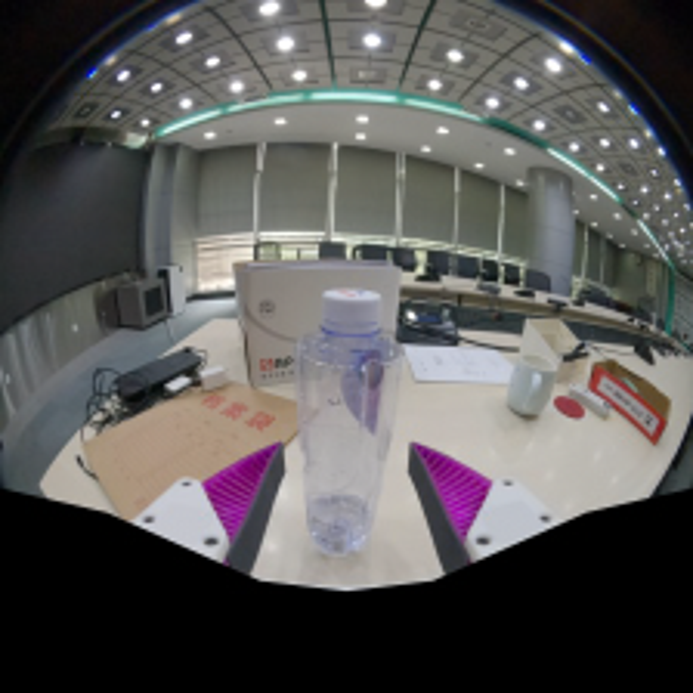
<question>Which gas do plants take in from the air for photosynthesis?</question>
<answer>Carbon dioxide</answer>
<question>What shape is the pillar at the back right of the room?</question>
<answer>Cylindrical</answer>
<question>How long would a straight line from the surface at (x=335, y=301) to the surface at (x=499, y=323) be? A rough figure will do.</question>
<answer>About 2.5m</answer>
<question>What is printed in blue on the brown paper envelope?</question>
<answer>The printing is red, not blue.</answer>
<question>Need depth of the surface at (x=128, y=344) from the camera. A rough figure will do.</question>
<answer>About 2.4m</answer>
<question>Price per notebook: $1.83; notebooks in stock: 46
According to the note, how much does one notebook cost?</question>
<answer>One notebook costs $1.83.</answer>
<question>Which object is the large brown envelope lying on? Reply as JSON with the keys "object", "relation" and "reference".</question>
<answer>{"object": "brown envelope", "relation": "on", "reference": "table"}</answer>
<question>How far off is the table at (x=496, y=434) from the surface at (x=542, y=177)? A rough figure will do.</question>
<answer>About 5.2m</answer>
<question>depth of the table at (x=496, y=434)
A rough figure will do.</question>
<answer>About 0.4m</answer>
